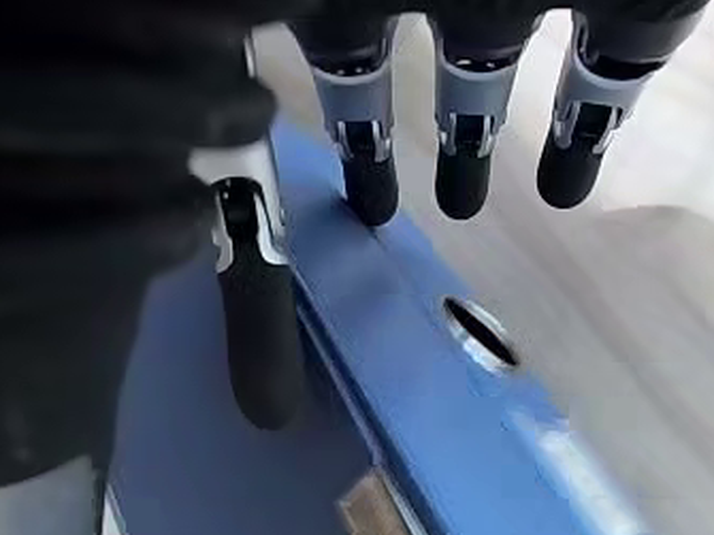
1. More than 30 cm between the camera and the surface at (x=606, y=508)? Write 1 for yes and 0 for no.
0
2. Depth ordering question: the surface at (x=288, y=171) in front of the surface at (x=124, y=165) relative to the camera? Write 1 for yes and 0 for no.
0
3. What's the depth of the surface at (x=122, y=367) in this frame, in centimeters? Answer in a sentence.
Its depth is about 6.2 cm.
